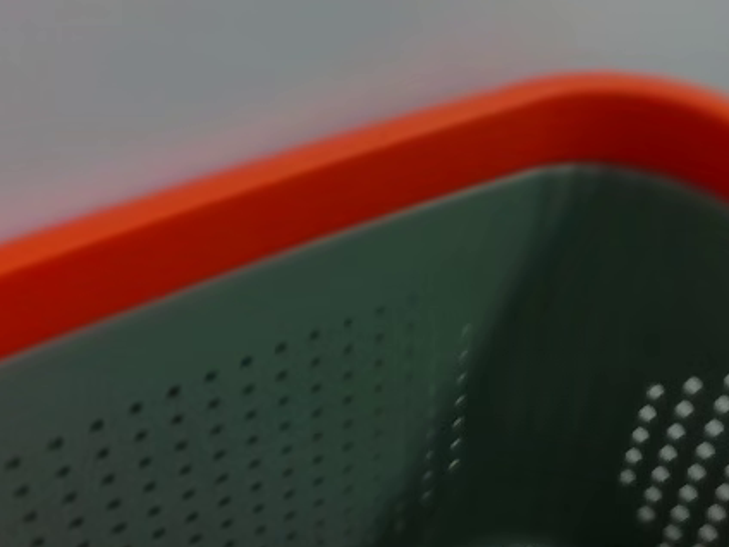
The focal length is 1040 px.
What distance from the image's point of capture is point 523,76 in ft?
0.968

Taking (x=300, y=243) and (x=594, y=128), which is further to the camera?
(x=594, y=128)

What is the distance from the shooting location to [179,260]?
0.234 meters

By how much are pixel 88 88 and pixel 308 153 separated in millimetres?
54

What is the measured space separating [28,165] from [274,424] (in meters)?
0.102

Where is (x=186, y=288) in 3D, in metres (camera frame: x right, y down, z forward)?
(-0.041, 0.003, 0.239)

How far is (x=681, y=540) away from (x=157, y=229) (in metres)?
0.208

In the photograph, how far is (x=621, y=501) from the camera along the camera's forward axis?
0.350 m

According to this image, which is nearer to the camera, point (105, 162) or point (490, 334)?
point (105, 162)

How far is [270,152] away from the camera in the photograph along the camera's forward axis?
253 mm

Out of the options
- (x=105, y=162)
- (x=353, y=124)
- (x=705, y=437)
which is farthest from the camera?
(x=705, y=437)

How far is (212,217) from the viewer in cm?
23.3

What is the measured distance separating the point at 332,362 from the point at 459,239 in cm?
4.8

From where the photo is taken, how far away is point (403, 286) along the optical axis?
11.16 inches

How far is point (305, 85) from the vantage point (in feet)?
0.821

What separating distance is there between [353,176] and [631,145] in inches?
3.33

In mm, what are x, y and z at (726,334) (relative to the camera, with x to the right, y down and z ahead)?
(101, 17, 293)

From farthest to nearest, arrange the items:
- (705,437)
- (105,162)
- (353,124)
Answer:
(705,437)
(353,124)
(105,162)

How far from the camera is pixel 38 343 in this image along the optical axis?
0.224m

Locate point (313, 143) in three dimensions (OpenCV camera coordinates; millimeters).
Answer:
(-12, -31, 255)

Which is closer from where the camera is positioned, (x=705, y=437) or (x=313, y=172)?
(x=313, y=172)

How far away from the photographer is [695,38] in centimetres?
34.0

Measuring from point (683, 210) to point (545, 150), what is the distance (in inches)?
1.63
